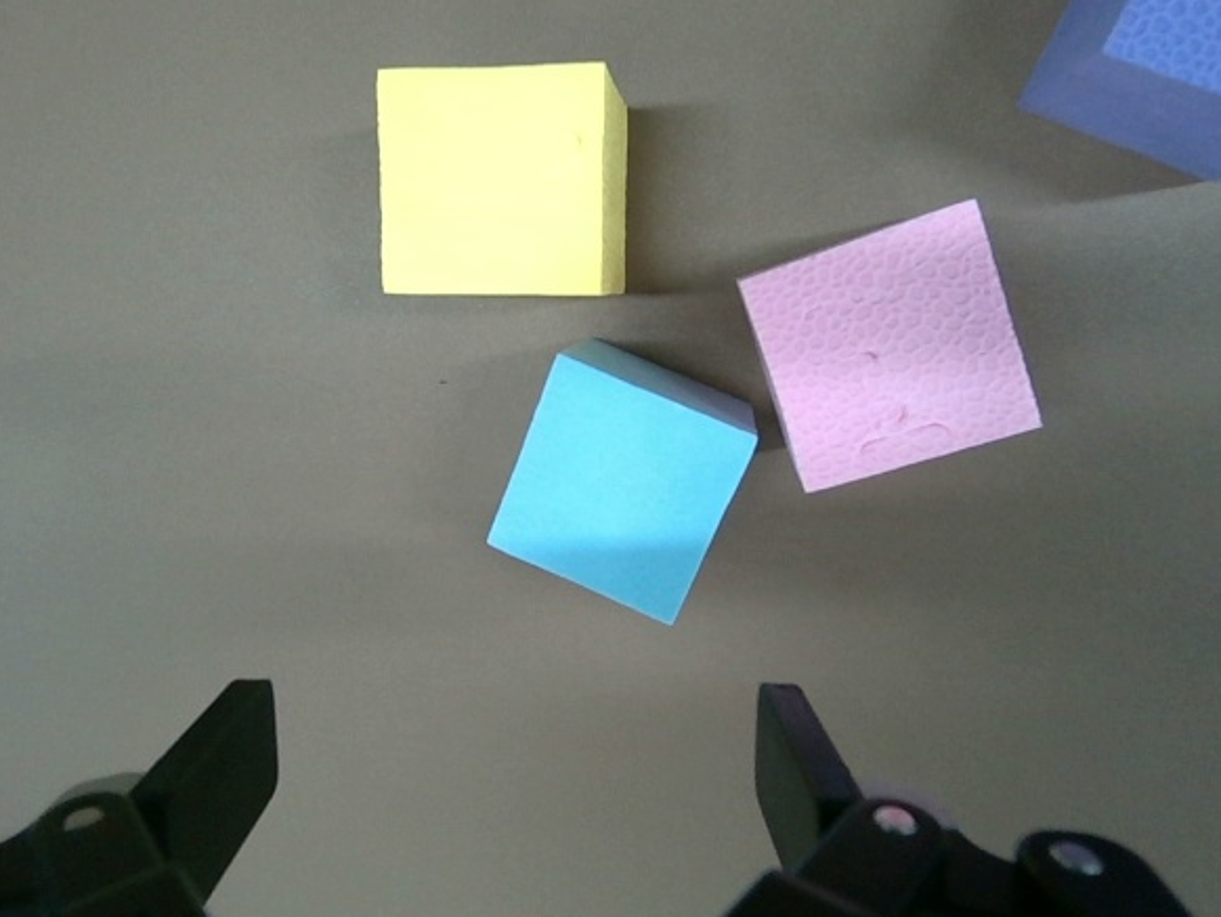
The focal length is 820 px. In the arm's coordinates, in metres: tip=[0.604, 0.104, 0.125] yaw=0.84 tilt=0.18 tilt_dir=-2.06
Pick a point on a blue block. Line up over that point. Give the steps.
Blue block: pixel (636, 454)
Where the gripper would land: (601, 550)
Offset right in the picture ≈ 0.018 m
Offset up in the picture ≈ 0.046 m
Picture right, in the arm's axes = (cos(yaw), sin(yaw)) = (cos(0.84), sin(0.84)) = (0.667, 0.745)
Picture up, in the arm's axes = (-sin(yaw), cos(yaw)) = (-0.745, 0.667)
Move = offset right · picture right + offset up · picture up = 0.018 · (0.667, 0.745) + 0.046 · (-0.745, 0.667) = (-0.022, 0.044) m
Target = tip + move = (0.604, 0.104) + (-0.022, 0.044) = (0.582, 0.148) m
Distance to move = √((-0.022)² + 0.044²) = 0.049 m
Lined up before the move (within 0.02 m)? 0.049 ≥ 0.02, so no
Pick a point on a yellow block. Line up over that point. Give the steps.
Yellow block: pixel (502, 160)
Where the gripper would land: (601, 550)
Offset right in the picture ≈ -0.016 m
Offset up in the picture ≈ 0.124 m
Picture right, in the arm's axes = (cos(yaw), sin(yaw)) = (cos(0.84), sin(0.84)) = (0.667, 0.745)
Picture up, in the arm's axes = (-sin(yaw), cos(yaw)) = (-0.745, 0.667)
Move = offset right · picture right + offset up · picture up = -0.016 · (0.667, 0.745) + 0.124 · (-0.745, 0.667) = (-0.103, 0.071) m
Target = tip + move = (0.604, 0.104) + (-0.103, 0.071) = (0.501, 0.175) m
Distance to move = √((-0.103)² + 0.071²) = 0.125 m
Lined up before the move (within 0.02 m)? 0.125 ≥ 0.02, so no
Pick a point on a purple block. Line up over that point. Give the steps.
Purple block: pixel (884, 330)
Where the gripper would land: (601, 550)
Offset right in the picture ≈ 0.081 m
Offset up in the picture ≈ 0.078 m
Picture right, in the arm's axes = (cos(yaw), sin(yaw)) = (cos(0.84), sin(0.84)) = (0.667, 0.745)
Picture up, in the arm's axes = (-sin(yaw), cos(yaw)) = (-0.745, 0.667)
Move = offset right · picture right + offset up · picture up = 0.081 · (0.667, 0.745) + 0.078 · (-0.745, 0.667) = (-0.004, 0.112) m
Target = tip + move = (0.604, 0.104) + (-0.004, 0.112) = (0.600, 0.216) m
Distance to move = √((-0.004)² + 0.112²) = 0.112 m
Lined up before the move (within 0.02 m)? 0.112 ≥ 0.02, so no
